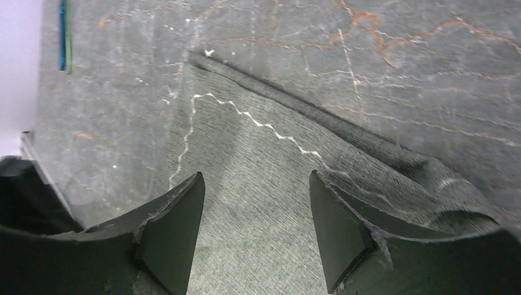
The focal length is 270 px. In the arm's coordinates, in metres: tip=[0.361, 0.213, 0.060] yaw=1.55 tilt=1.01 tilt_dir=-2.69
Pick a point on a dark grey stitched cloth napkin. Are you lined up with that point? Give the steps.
Dark grey stitched cloth napkin: at (250, 136)
Spot straight below the gripper: (297, 170)
Gap right in the image ~ -0.043 m
Gap up in the image ~ 0.024 m
Image right, in the arm's axes = (cos(yaw), sin(yaw)) = (cos(1.55), sin(1.55)) = (0.021, 1.000)
Image up, in the arm's axes = (-sin(yaw), cos(yaw)) = (-1.000, 0.021)
Move = gap right * image right + gap up * image up = -0.043 * (0.021, 1.000) + 0.024 * (-1.000, 0.021) = (-0.025, -0.042) m
Target = tip + move = (0.361, 0.213) + (-0.025, -0.042) = (0.336, 0.171) m
Distance to move = sqrt((-0.025)**2 + (-0.042)**2) = 0.049 m
Lined up (within 0.02 m)? 0.049 >= 0.02, so no
